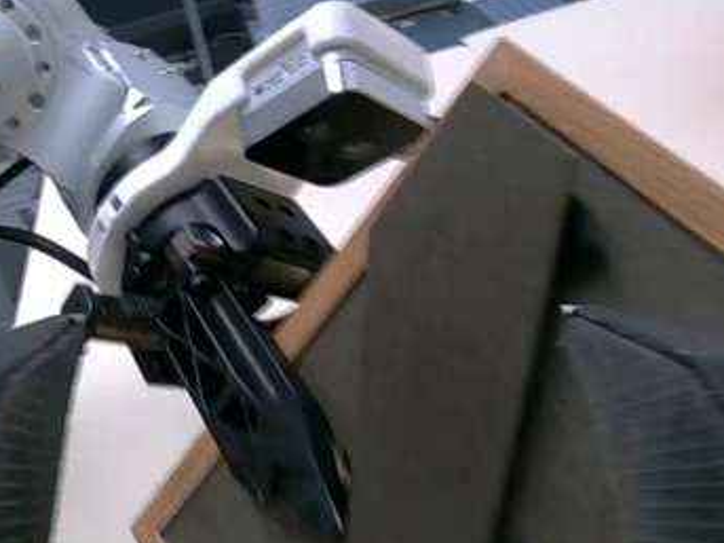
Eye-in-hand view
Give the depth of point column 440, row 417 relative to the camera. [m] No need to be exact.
0.17m.
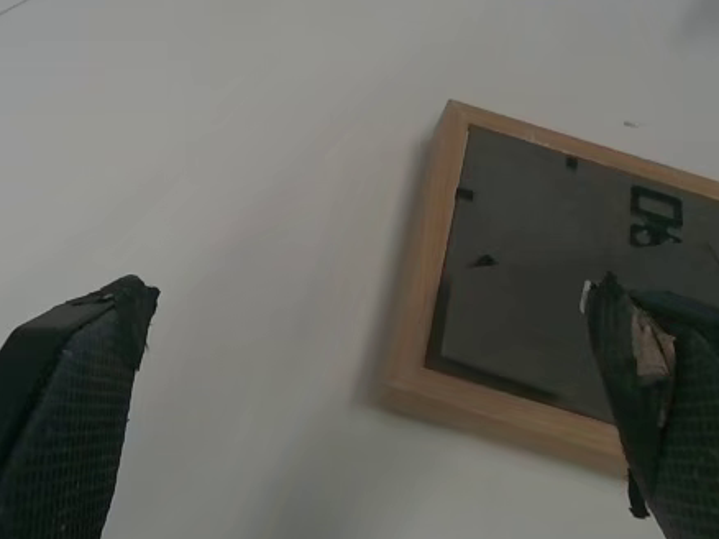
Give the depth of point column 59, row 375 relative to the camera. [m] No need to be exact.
0.07m.
